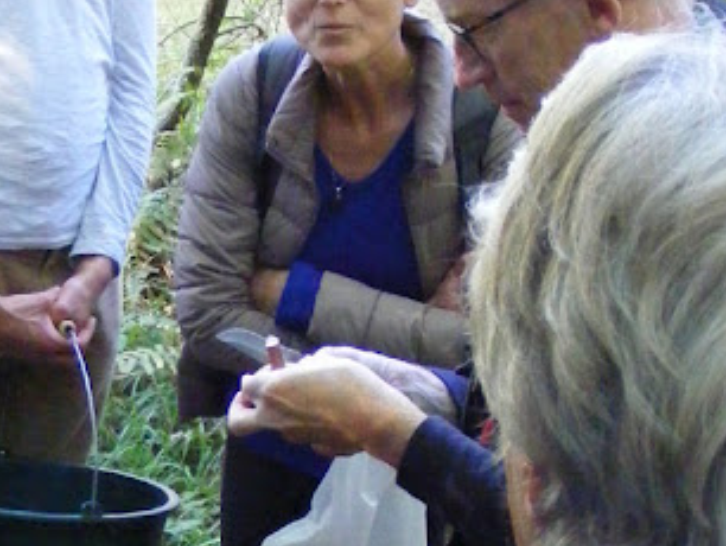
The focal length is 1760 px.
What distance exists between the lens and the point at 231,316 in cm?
336

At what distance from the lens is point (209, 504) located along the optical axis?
538 centimetres

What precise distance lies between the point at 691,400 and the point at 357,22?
2.21 m

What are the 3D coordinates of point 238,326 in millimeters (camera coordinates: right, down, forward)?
(-236, 101, 3348)

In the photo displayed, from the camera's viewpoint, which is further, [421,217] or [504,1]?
[421,217]

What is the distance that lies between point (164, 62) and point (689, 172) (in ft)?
18.8

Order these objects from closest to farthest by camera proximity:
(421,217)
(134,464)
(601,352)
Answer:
(601,352)
(421,217)
(134,464)

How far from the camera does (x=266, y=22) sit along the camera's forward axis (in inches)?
261

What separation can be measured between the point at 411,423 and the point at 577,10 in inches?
21.5

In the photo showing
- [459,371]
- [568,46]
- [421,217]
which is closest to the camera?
[568,46]

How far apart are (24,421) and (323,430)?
5.30ft

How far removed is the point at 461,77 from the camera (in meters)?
2.33

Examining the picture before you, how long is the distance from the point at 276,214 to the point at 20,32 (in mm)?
700

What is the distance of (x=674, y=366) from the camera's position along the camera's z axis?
46.7 inches

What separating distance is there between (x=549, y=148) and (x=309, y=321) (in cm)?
202

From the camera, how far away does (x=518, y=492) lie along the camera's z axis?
4.51 feet

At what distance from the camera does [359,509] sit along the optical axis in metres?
2.66

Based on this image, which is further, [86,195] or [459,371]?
[86,195]

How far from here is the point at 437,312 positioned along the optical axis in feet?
10.6

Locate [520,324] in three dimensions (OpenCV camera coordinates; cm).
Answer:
(11, 4, 129)

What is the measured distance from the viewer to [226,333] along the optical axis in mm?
3002

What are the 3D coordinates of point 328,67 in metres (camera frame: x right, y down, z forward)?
(-0.07, -0.39, 3.34)

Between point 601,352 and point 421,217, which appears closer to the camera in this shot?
point 601,352
